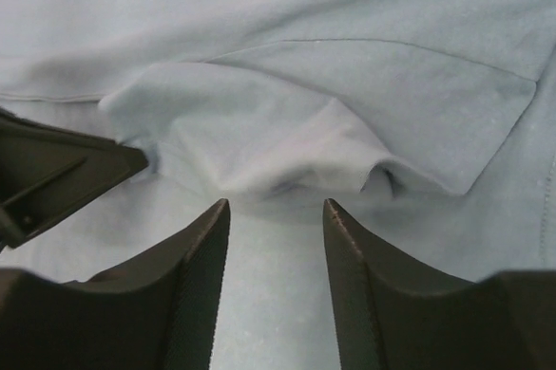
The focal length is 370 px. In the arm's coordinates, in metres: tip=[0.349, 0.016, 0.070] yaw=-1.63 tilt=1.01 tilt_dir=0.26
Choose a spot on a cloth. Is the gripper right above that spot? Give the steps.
Cloth: at (389, 72)
Spot straight below the gripper: (325, 201)
Offset right in the picture ≈ 0.035 m
Offset up in the picture ≈ 0.064 m
Picture right, in the arm's axes = (cos(yaw), sin(yaw)) = (cos(-1.63), sin(-1.63)) = (-0.059, -0.998)
Picture up, in the arm's axes = (-sin(yaw), cos(yaw)) = (0.998, -0.059)
Move = offset right × picture right + offset up × picture up = 0.035 × (-0.059, -0.998) + 0.064 × (0.998, -0.059) = (0.062, -0.039) m
Target = tip + move = (0.349, 0.016) + (0.062, -0.039) = (0.411, -0.023) m
Distance to move = √(0.062² + (-0.039)²) = 0.073 m
Lined up (within 0.02 m)? 0.073 ≥ 0.02, so no
